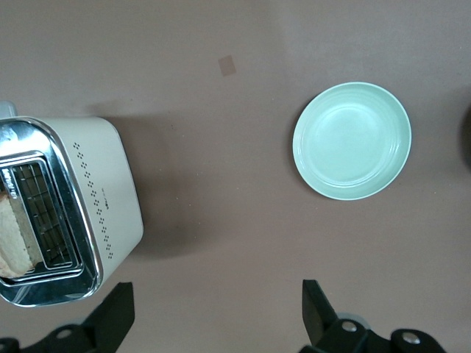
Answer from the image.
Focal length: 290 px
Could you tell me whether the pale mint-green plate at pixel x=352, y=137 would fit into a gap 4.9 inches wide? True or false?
False.
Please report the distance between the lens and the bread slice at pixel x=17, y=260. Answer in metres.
About 0.344 metres from the camera.
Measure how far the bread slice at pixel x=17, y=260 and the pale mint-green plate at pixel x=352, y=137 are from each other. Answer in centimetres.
They're about 52.1 centimetres apart.
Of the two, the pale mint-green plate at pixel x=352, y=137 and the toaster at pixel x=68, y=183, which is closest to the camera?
The toaster.
